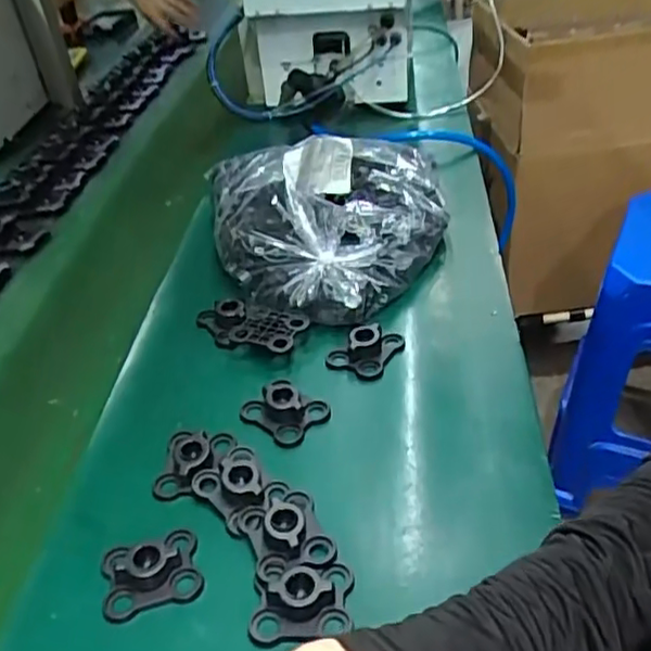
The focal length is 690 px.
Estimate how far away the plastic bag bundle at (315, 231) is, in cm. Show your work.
Edges: (212, 223), (448, 223)
Real span ≈ 24.3 cm
Apparent span = 448 - 212 = 236 px
Depth = focal length * real span / apparent span = 690 * 24.3 / 236 = 71.0 cm
